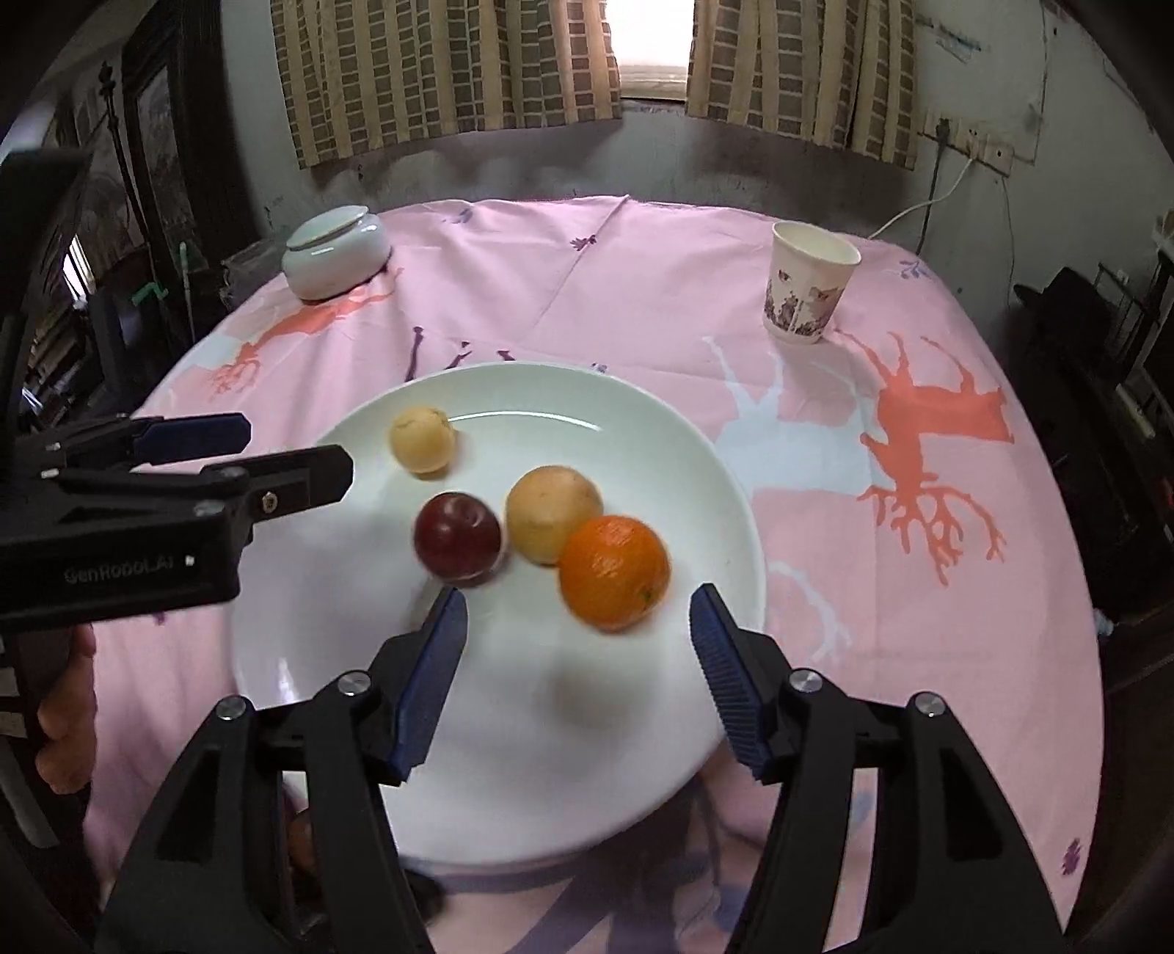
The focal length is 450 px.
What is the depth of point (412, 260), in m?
0.455
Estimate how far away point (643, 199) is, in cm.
90.4
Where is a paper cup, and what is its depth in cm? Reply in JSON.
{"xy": [813, 263], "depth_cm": 25.6}
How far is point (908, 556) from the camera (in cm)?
19.0
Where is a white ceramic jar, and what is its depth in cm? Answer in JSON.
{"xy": [336, 249], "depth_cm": 40.0}
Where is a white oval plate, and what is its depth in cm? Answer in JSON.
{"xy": [569, 730], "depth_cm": 16.2}
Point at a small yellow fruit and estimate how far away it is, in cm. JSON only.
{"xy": [552, 501], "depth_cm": 19.5}
